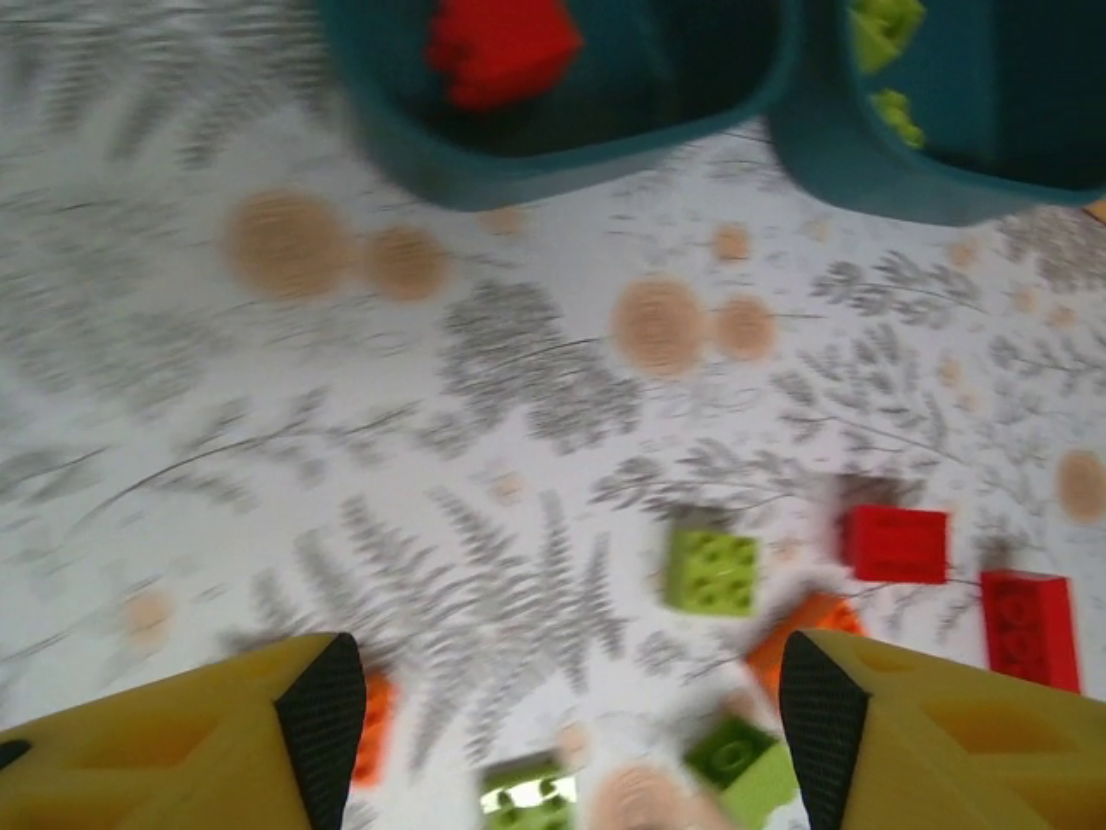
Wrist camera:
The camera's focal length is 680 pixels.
**What's the green brick @ [712, 566]'s width? Reply in plain English.**
The real-world width of the green brick @ [712, 566] is close to 3.4 cm.

**How distant is the green brick @ [712, 566] from the red lego @ [1027, 606]? Reply in plain English.**
The red lego @ [1027, 606] and the green brick @ [712, 566] sit about 16.5 cm from each other.

**How much distance separates the camera from the red lego @ [1027, 606]? Reply in plain English.**
The z-distance from the camera to the red lego @ [1027, 606] is 30.5 cm.

**Can you tell how far the green brick @ [712, 566] is from the camera? Reply in plain English.**
The camera is separated from the green brick @ [712, 566] by 25.8 cm.

